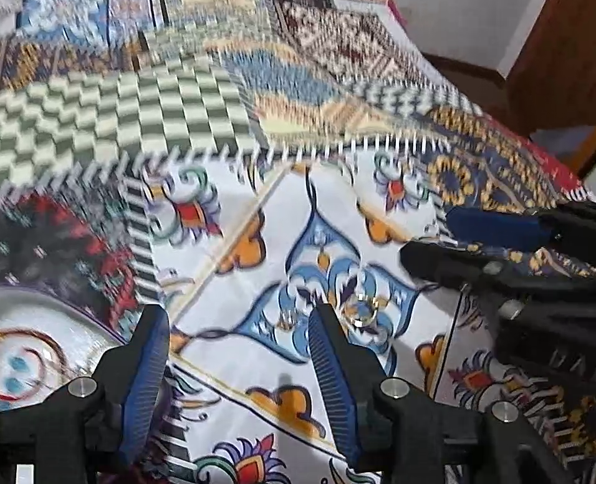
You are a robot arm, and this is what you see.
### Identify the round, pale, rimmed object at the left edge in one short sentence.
It is a round plate or tray with a colorful design.

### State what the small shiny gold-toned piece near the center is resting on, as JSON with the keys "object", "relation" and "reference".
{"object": "small shiny gold-toned piece", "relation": "on", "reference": "patterned cloth"}

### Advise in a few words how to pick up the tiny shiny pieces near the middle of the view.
Pinch gently with the fingertips.

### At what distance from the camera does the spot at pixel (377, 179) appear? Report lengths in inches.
around 9.9 inches

